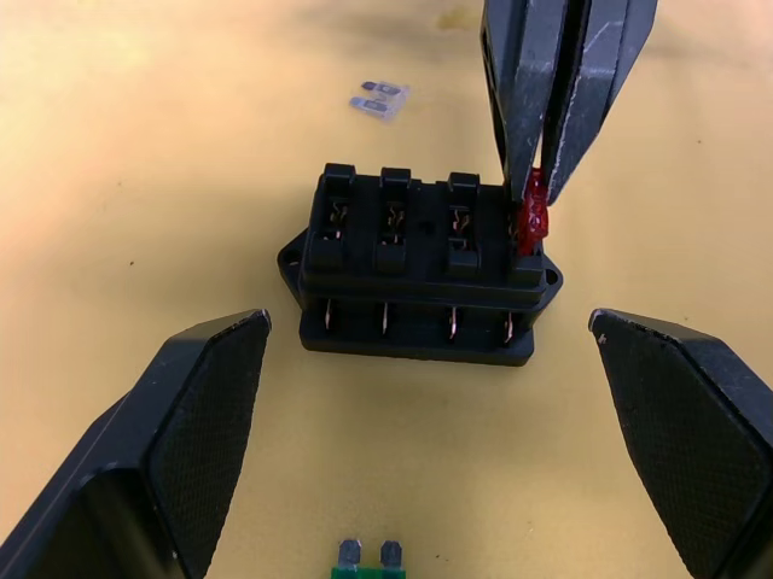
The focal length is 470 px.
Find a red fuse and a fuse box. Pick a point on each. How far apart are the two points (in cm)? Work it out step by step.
Red fuse: at (532, 224), depth ≈ 11.9 cm
Fuse box: at (417, 267), depth ≈ 12.8 cm
Difference across the image ≈ 3.0 cm
Depth difference = 12.8 − 11.9 = 0.9 cm
Total distance = √(difference across the image² + depth difference²) = √(3.0² + 0.9²) = 3.1 cm
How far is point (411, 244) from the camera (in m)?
0.131
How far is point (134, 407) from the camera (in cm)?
6.2
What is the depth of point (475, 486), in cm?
12.4
